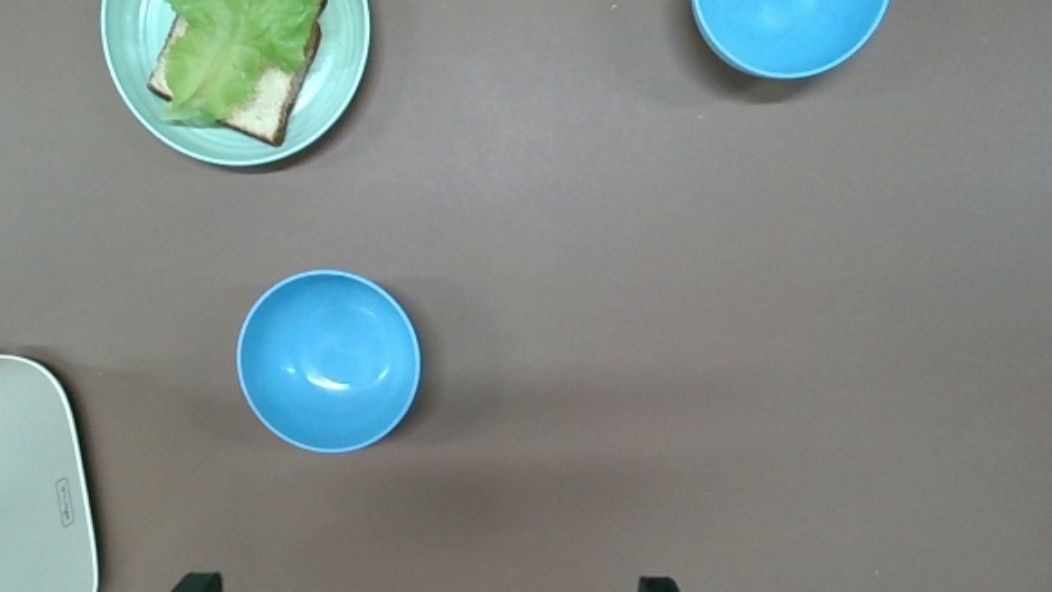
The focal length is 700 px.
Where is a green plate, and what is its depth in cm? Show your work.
Location: (136, 11)
Edge pixels: (102, 25), (370, 25)
Size in pixels = 370 - 102 = 268 px
Actual size ~ 20.0 cm
Distance from the camera = focal length * actual size / size in pixels = 700 * 20.0 / 268 = 52.2 cm
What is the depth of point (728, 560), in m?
0.57
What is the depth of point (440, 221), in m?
0.55
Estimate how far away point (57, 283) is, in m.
0.57
